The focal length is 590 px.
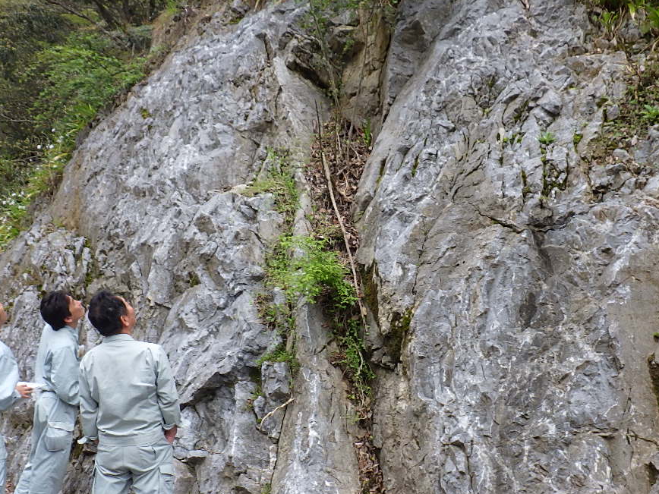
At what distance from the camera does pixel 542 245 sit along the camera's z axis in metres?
4.52

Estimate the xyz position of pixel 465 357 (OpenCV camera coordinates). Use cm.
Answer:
(104, 85, 447)

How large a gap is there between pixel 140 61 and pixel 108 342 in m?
6.85

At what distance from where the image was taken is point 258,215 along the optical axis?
252 inches

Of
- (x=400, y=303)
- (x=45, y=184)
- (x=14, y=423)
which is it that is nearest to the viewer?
(x=400, y=303)

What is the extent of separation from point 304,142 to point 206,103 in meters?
1.72

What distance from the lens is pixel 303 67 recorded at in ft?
25.1

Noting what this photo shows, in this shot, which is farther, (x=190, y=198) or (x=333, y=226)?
(x=190, y=198)

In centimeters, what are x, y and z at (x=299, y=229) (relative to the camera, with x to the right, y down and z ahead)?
(-30, -18, 606)

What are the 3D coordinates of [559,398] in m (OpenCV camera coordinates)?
(1.60, 1.06, 4.00)

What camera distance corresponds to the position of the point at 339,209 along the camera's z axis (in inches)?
248

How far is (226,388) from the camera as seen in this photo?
5.39 metres

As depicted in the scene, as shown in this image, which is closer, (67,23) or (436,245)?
(436,245)

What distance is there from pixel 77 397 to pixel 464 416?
10.6ft

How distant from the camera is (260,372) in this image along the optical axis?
5377mm

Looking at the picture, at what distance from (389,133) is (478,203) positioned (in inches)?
64.9

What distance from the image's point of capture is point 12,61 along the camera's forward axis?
577 inches

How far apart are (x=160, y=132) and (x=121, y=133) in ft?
2.97

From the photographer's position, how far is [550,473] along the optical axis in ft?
12.6

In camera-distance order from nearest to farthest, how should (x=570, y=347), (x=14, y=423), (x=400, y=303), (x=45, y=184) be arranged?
(x=570, y=347) → (x=400, y=303) → (x=14, y=423) → (x=45, y=184)

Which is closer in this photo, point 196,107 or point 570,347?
point 570,347

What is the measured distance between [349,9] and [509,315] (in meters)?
4.75

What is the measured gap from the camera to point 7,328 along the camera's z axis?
833cm
